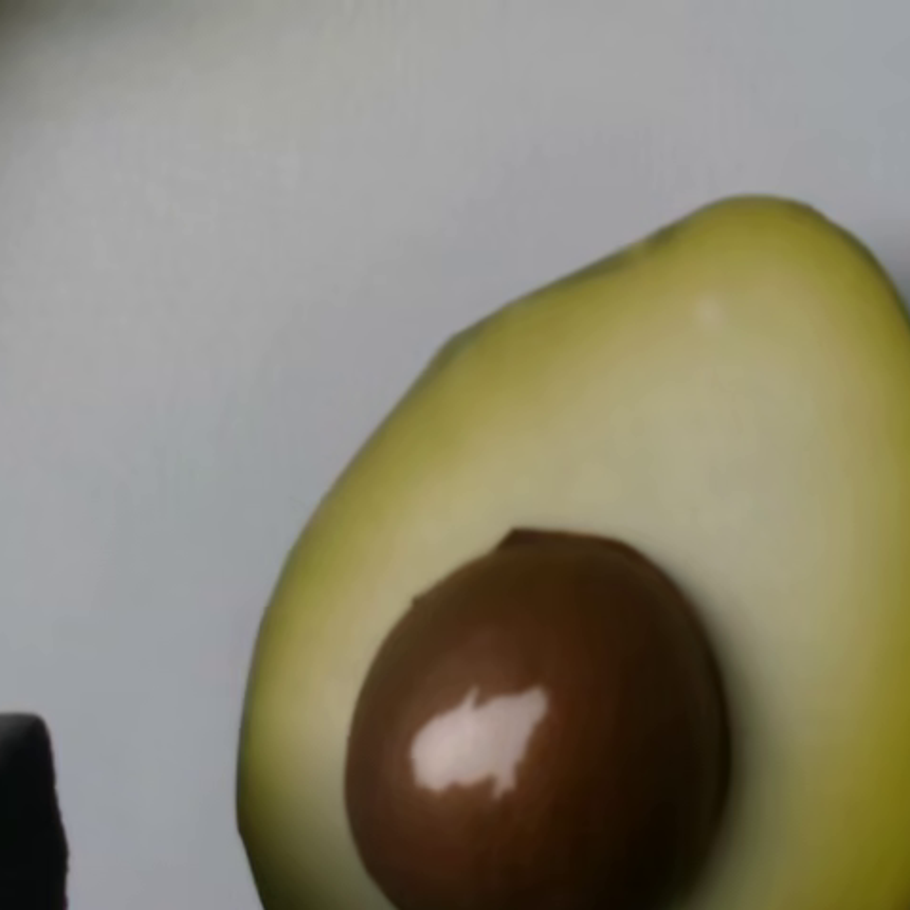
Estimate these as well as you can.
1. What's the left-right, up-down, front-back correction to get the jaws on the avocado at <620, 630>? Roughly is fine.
right 10 mm / up 26 mm / back 18 mm
